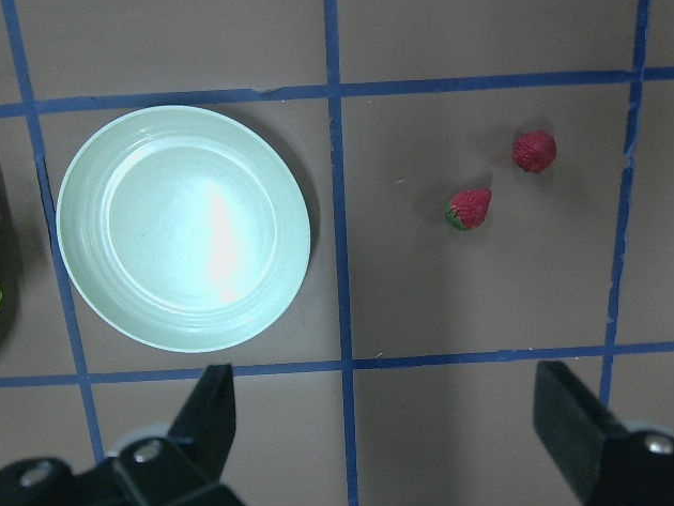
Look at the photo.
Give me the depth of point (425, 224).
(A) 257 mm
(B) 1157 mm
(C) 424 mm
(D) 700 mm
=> C
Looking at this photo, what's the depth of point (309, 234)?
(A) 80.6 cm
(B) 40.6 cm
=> B
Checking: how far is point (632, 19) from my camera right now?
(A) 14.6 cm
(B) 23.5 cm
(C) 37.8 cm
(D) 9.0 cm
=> C
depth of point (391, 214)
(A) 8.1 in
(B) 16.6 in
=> B
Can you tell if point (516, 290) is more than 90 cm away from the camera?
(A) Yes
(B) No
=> B
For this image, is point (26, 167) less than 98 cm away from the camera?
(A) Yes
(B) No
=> A
